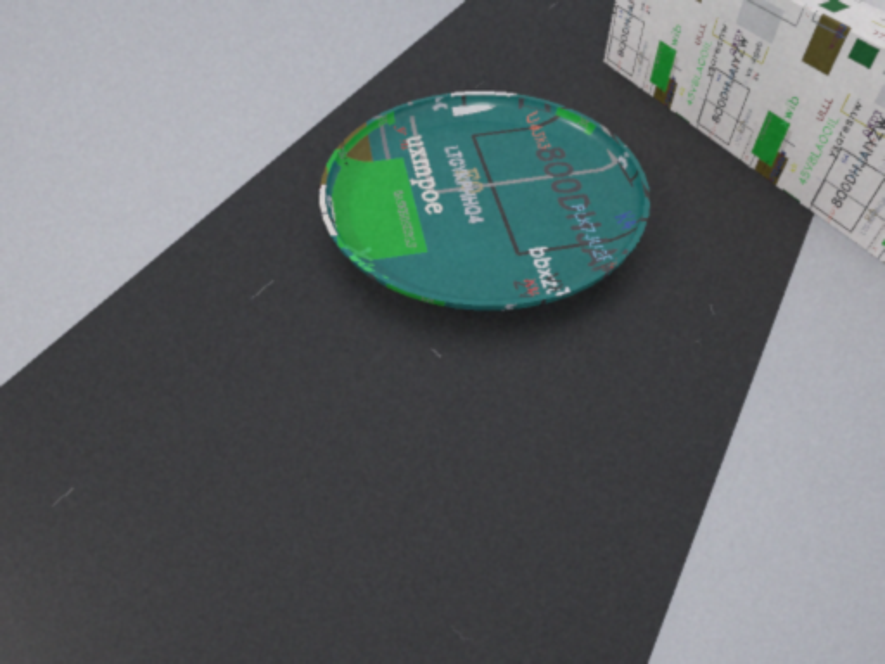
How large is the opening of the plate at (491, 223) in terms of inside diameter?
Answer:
130 millimeters
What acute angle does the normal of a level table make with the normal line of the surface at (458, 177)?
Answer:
0°
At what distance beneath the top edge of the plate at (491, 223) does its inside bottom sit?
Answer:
9 millimeters
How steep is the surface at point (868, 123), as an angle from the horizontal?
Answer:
90°
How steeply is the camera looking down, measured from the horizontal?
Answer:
51°
